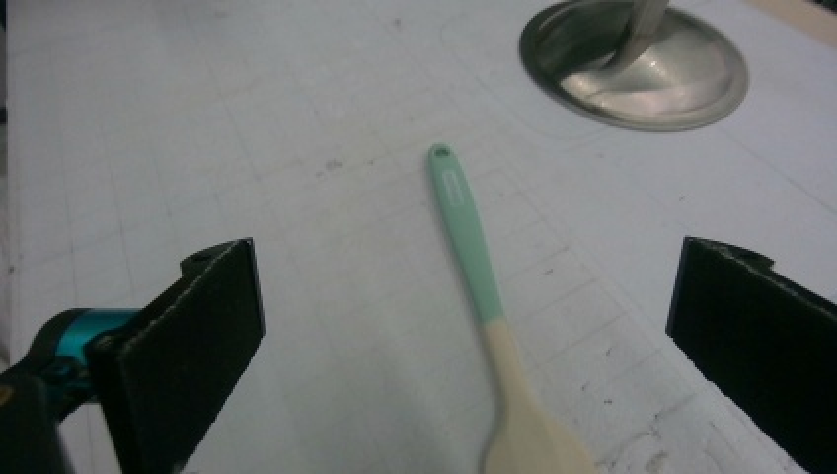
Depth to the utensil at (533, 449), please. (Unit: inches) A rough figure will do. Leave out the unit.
6
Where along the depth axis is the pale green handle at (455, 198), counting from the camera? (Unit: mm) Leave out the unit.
222
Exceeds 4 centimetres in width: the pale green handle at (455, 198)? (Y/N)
N
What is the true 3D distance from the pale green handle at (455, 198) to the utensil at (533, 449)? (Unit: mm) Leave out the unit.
120
